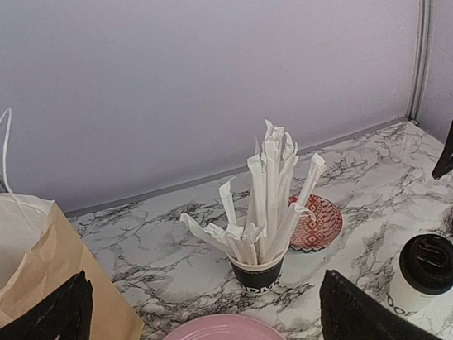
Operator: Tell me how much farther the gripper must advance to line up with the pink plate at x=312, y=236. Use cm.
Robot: That'd be 27.8cm.
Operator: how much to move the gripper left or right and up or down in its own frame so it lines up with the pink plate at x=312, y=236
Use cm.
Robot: Shift 18.8cm to the right and 23.9cm down.
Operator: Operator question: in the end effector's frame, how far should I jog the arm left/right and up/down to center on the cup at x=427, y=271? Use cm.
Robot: Go 26.3cm to the right and 14.2cm down.
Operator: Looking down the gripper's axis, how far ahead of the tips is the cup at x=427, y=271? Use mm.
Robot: Approx. 88mm.
